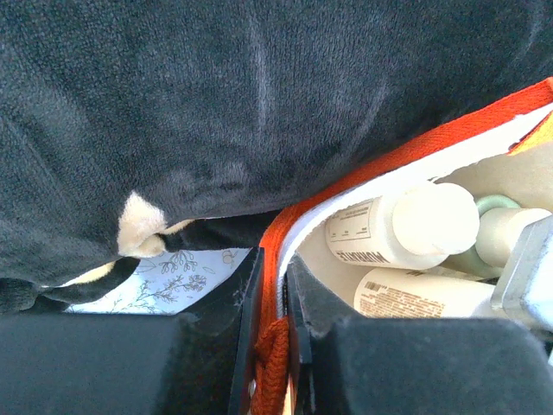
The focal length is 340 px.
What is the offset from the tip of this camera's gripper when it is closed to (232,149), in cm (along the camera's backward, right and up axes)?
(-0.5, -1.8, 4.7)

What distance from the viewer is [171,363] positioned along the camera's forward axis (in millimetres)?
36

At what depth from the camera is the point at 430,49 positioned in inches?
6.18

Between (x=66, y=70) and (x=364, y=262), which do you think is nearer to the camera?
(x=66, y=70)

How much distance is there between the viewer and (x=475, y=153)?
0.479 ft

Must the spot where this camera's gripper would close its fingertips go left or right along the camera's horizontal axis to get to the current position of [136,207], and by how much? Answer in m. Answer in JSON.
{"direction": "left", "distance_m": 0.064}

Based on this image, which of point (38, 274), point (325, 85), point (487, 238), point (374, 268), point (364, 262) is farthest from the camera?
point (374, 268)

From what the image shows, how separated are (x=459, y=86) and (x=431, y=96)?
19 millimetres

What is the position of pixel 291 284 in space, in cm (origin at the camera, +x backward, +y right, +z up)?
(-10.2, 0.4, -2.2)

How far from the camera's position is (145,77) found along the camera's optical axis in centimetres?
11.9

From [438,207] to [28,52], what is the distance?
217mm

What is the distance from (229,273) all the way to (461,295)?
0.21 meters

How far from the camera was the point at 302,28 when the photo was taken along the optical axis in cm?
12.9

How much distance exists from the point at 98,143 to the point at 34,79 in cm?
2.7

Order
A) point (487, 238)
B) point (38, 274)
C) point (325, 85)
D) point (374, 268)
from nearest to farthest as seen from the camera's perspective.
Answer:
point (325, 85), point (38, 274), point (487, 238), point (374, 268)

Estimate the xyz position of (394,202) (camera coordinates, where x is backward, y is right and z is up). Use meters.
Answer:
(-0.242, 0.083, 0.007)

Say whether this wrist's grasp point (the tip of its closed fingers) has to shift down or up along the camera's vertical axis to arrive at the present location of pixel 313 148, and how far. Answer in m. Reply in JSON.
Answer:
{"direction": "up", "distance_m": 0.052}

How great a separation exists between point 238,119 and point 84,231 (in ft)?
0.28

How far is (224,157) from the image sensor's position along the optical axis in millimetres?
156

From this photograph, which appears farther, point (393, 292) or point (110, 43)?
point (393, 292)

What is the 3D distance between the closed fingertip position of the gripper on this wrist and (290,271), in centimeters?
3.7

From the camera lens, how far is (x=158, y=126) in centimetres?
13.2

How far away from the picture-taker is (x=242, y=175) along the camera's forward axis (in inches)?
6.77

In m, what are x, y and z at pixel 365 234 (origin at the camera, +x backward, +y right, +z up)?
(-0.266, 0.068, -0.018)

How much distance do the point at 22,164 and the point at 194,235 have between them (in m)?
0.14

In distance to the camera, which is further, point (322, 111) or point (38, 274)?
point (38, 274)

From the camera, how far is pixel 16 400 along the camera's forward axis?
2.9 cm
